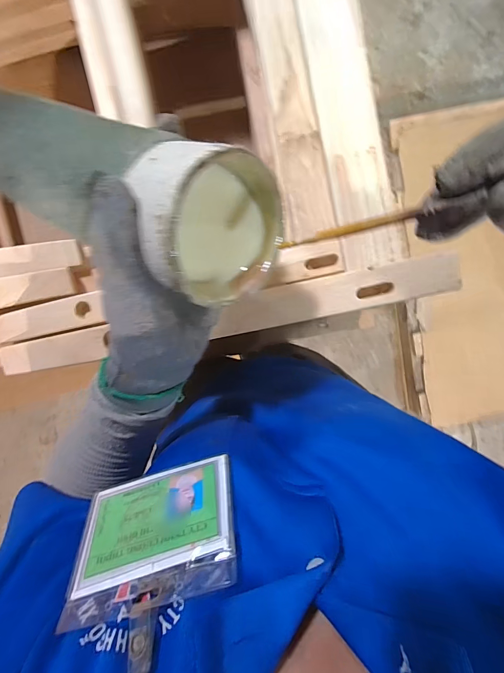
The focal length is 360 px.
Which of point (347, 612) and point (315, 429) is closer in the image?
point (347, 612)

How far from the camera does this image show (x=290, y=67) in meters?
0.31

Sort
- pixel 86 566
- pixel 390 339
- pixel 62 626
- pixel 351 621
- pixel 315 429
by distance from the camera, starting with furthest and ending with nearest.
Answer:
pixel 390 339 > pixel 315 429 > pixel 86 566 > pixel 62 626 > pixel 351 621

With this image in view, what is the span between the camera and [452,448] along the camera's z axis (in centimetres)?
26.4

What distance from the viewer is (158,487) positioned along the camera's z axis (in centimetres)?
24.5

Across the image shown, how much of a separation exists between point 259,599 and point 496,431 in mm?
1574

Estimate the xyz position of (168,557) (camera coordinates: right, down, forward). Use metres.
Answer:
(-0.047, 0.124, 0.205)

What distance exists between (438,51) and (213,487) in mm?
1656

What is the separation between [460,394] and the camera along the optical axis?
136.2 cm

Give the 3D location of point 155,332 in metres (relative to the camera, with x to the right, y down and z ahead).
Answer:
(-0.056, -0.003, 0.211)

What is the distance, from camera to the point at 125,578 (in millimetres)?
203

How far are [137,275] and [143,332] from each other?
0.03 metres

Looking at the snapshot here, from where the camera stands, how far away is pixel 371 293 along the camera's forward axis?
0.980 feet

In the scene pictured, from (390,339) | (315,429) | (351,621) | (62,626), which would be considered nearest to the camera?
(351,621)

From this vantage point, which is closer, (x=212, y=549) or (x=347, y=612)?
(x=347, y=612)

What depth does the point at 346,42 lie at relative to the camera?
0.894 ft

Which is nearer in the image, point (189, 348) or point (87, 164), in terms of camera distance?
point (87, 164)

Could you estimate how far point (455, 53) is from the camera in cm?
127.2

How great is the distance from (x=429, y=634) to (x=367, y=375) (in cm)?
127.4

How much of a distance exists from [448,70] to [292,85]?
137.7 centimetres

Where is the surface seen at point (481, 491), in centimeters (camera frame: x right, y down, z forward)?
(14.4, 9.7, 22.9)

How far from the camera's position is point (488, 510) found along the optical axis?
0.21 metres

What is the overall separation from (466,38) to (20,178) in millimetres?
1718
